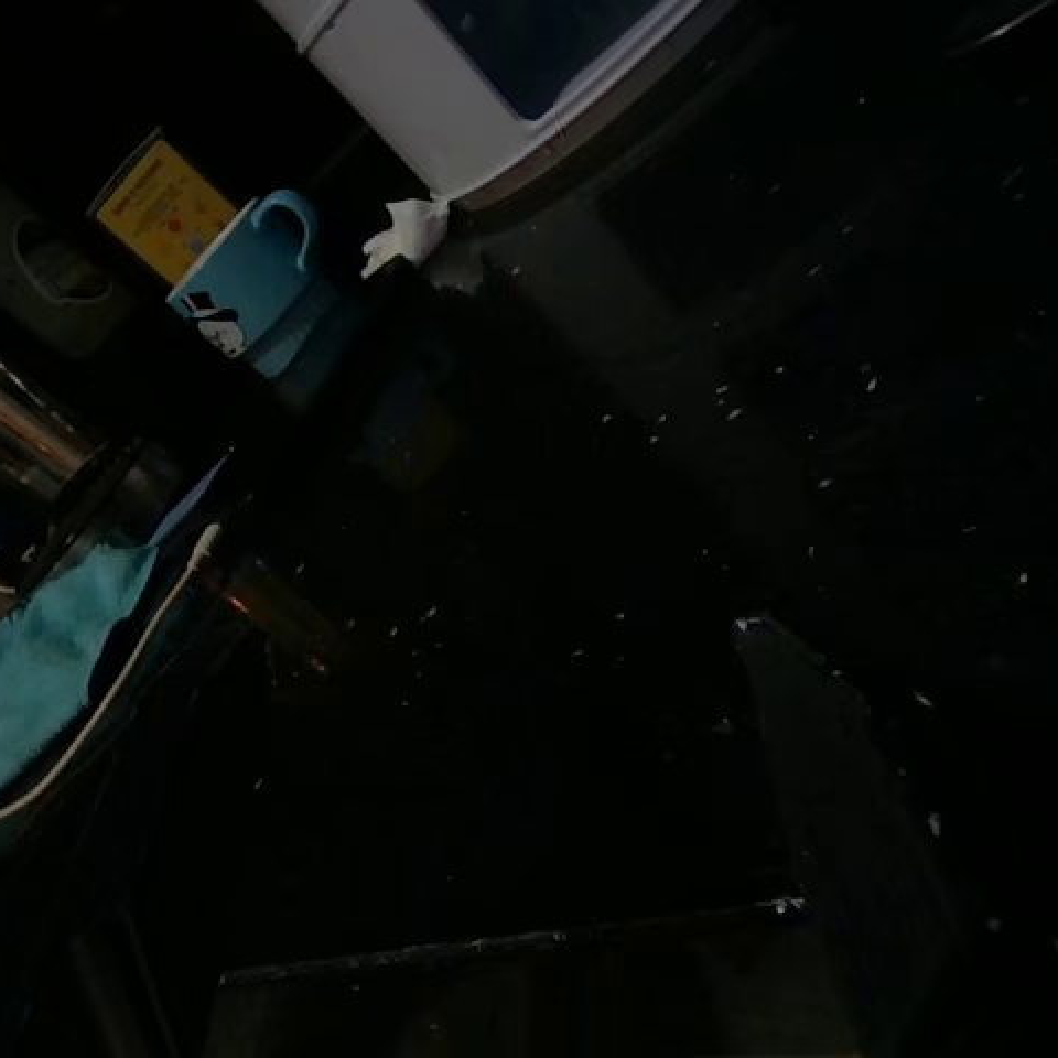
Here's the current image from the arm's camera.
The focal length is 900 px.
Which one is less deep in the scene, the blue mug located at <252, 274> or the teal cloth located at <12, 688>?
The teal cloth.
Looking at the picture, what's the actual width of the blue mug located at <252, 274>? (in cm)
5.7 centimeters.
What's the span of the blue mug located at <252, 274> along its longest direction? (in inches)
4.0 inches.
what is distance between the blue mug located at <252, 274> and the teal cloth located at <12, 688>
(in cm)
26.9 centimeters.
